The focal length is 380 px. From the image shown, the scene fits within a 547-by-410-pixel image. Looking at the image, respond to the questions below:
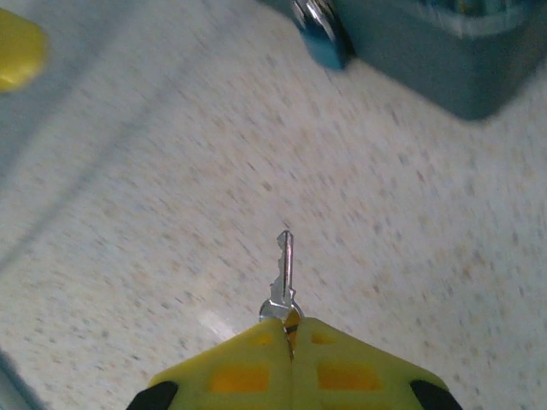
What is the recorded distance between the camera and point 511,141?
0.506 feet

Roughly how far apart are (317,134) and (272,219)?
5.0cm

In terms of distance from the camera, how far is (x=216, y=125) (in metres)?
0.224

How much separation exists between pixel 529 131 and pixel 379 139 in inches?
2.45

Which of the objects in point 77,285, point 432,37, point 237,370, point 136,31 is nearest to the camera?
point 237,370

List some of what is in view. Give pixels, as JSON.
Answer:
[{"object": "thin grey key", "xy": [284, 274]}]

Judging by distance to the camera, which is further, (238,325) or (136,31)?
(136,31)

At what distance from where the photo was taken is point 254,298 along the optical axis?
0.635 feet

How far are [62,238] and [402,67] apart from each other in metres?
0.244

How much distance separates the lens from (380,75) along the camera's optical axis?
0.608 ft

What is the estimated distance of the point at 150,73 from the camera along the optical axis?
0.258 metres

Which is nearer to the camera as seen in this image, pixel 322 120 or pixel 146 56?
pixel 322 120

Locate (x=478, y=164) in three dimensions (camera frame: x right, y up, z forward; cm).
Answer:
(8.9, 1.8, 15.8)

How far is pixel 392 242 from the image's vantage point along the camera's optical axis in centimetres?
16.9

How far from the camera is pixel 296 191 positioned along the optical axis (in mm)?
194

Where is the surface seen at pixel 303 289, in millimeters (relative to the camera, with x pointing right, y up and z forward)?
(15, -41, 183)

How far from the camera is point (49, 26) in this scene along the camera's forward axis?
0.324 meters

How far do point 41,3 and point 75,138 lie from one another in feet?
0.505
